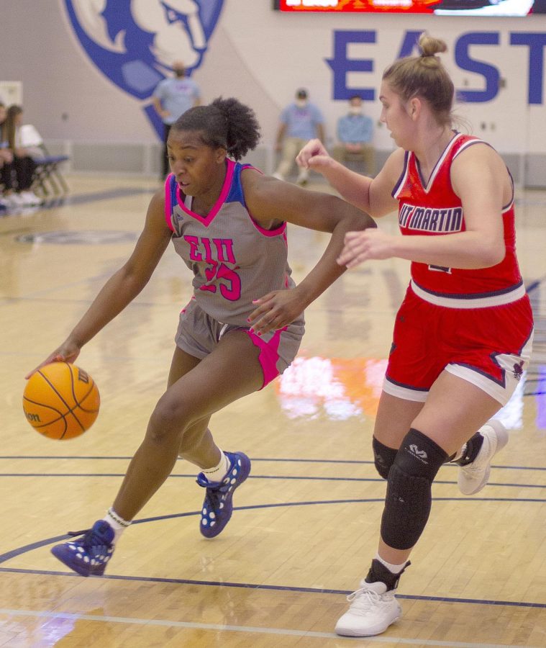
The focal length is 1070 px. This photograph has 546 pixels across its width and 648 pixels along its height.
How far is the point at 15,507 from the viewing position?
4223mm

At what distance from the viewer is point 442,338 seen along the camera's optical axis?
3.19 m

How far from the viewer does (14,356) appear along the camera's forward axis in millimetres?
6832

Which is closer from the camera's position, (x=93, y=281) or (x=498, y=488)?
(x=498, y=488)

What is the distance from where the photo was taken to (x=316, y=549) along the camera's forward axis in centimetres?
384

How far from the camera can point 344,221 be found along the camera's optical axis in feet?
10.9

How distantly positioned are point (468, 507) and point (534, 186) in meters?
14.9

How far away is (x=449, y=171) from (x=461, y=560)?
1432 millimetres

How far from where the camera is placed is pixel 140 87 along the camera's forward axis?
19.5 m

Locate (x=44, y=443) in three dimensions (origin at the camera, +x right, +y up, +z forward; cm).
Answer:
(-109, -57, 513)

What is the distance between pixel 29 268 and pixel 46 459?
5704 mm

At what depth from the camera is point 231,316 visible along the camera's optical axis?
141 inches

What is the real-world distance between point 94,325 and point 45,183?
15169 millimetres

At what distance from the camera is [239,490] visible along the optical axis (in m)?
4.51

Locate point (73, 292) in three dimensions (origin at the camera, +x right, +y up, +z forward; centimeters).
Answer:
(-171, 27, 916)

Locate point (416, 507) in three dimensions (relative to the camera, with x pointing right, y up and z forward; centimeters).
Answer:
(41, -53, 308)

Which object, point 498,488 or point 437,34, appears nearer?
point 498,488

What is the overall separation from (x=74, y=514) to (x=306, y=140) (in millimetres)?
14962

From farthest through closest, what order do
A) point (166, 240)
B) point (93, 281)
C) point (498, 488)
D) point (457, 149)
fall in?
point (93, 281) > point (498, 488) > point (166, 240) > point (457, 149)

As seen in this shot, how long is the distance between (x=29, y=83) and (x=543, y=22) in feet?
30.9

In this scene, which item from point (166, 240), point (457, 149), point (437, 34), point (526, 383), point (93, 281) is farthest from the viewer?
point (437, 34)

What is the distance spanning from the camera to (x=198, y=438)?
3793 mm

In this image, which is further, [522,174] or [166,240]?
[522,174]
